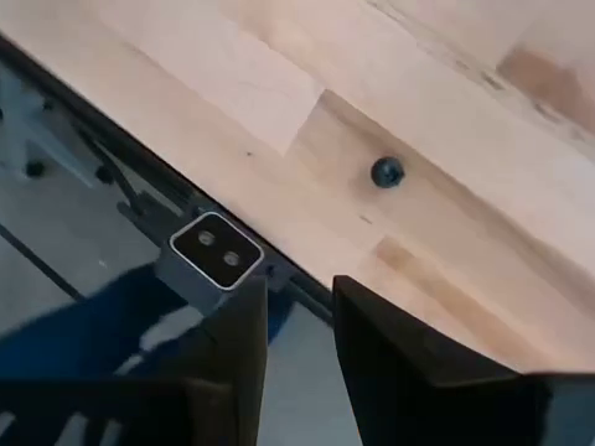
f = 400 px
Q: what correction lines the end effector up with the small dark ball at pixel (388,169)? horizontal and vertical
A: Adjust 47 mm to the right and 14 mm up.
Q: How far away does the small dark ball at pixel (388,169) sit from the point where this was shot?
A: 189 mm.
